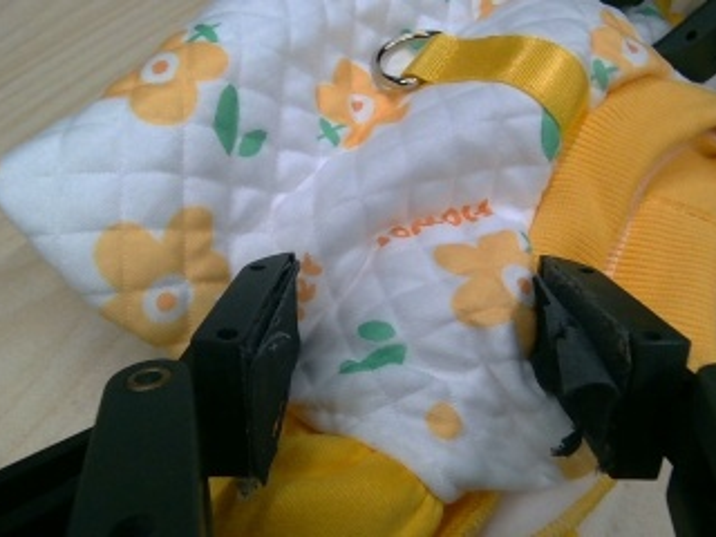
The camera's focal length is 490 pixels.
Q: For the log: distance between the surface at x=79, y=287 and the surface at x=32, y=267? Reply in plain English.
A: About 3.6 centimeters, straight-line.
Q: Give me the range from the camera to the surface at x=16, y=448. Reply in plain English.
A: About 10.6 centimeters from the camera.
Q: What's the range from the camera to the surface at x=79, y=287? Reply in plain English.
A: 10.4 centimeters from the camera.
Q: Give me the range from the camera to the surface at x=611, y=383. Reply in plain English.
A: Looks like 6.8 centimeters.
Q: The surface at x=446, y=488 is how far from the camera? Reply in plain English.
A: Maybe 8.0 centimeters.
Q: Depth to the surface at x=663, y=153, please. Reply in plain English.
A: Maybe 10.6 centimeters.
